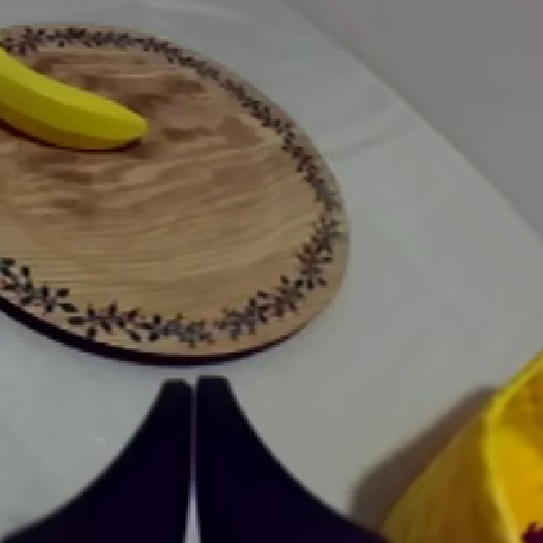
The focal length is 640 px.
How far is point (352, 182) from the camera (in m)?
0.50
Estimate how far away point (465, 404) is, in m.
0.39
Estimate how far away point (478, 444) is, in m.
0.23
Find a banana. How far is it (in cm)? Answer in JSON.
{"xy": [61, 113], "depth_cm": 36.4}
